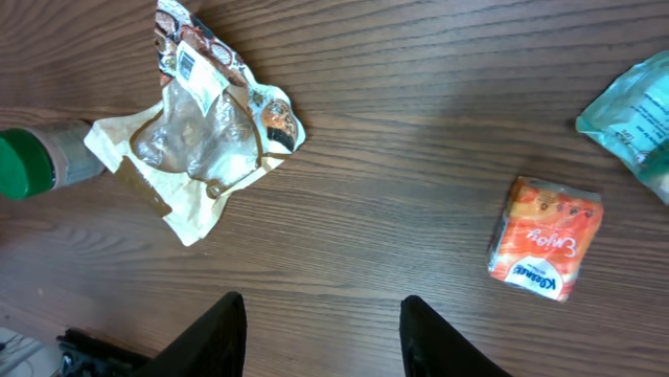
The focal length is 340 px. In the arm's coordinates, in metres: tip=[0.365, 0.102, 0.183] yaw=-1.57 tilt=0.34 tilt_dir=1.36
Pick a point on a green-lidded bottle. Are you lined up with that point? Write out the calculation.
Green-lidded bottle: pixel (31, 162)
Spot straight below the gripper: (413, 150)
Offset right in the image ≈ -0.339 m
Offset up in the image ≈ -0.025 m
Image right, in the arm's axes = (cos(yaw), sin(yaw)) = (cos(-1.57), sin(-1.57)) = (0.001, -1.000)
Image up, in the arm's axes = (-sin(yaw), cos(yaw)) = (1.000, 0.001)
Move = offset right × image right + offset up × image up = -0.339 × (0.001, -1.000) + (-0.025) × (1.000, 0.001) = (-0.025, 0.339) m
New position = tip + move = (0.365, 0.102) + (-0.025, 0.339) = (0.340, 0.441) m
Distance to move = √((-0.025)² + 0.339²) = 0.340 m
Lined up (within 0.02 m)? 0.340 ≥ 0.02, so no
